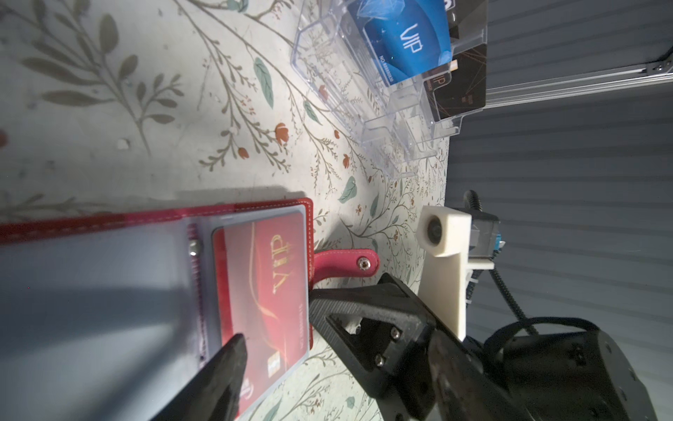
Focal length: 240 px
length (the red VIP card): 3.3in
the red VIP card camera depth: 4.5in
